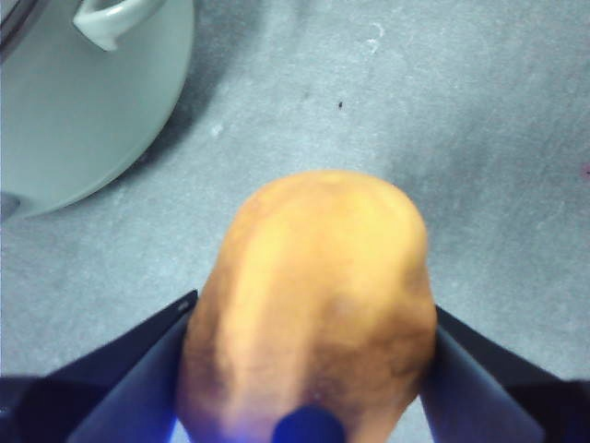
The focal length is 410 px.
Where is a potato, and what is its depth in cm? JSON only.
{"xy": [312, 296], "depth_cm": 8.3}
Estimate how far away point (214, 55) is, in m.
0.298
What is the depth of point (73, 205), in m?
0.296
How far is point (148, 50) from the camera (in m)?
0.221
